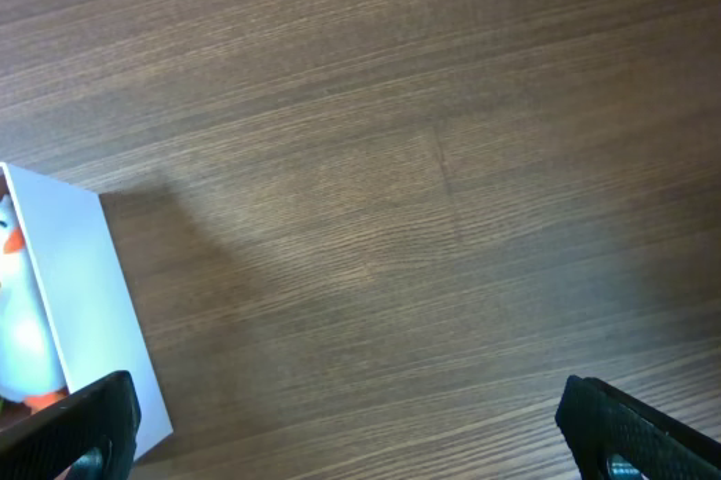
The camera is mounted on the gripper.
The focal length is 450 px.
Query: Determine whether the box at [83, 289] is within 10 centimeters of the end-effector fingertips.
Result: no
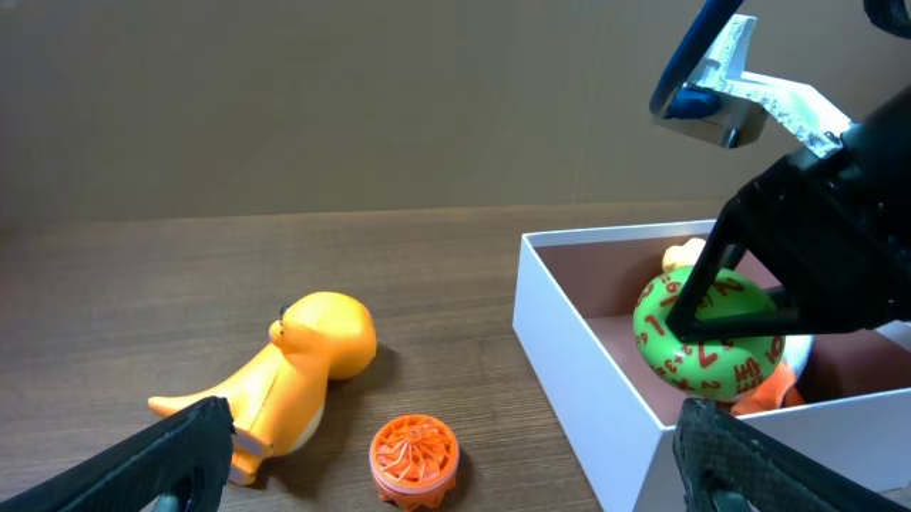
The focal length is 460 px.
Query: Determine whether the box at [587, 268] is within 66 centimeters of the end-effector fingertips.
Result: yes
